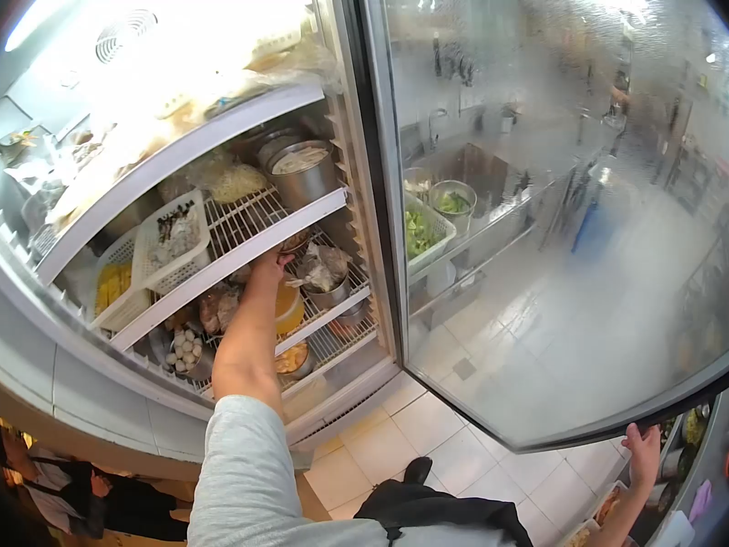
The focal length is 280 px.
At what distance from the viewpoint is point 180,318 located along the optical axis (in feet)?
1.949

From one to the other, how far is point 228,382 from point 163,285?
0.199 m

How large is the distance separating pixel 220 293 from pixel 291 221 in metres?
0.297

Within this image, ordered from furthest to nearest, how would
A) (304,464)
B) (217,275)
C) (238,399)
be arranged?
(304,464) > (217,275) > (238,399)

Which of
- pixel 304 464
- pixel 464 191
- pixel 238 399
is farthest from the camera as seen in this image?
pixel 304 464

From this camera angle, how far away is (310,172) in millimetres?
441

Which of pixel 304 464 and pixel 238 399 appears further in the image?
pixel 304 464

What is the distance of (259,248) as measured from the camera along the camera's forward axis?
0.429m

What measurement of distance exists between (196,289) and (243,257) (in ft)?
0.321

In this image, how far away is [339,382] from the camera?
1.082 metres

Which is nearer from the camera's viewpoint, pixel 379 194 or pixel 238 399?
pixel 238 399

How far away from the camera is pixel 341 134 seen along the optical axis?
43.1 centimetres

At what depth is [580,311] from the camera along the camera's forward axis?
63.18 inches

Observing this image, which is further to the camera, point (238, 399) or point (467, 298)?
point (467, 298)

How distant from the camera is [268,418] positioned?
268mm

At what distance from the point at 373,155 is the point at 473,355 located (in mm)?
1408

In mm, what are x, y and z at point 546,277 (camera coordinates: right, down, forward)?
(1306, 35, 1705)

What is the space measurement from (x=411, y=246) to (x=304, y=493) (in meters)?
1.324

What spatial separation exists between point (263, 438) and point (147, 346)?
491 mm

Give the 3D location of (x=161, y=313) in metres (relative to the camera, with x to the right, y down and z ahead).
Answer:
(-0.346, 0.069, 0.382)

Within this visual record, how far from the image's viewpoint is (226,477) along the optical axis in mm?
175

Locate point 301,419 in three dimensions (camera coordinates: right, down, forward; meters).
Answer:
(-0.258, 0.594, 1.011)

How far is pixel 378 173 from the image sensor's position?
16.56 inches
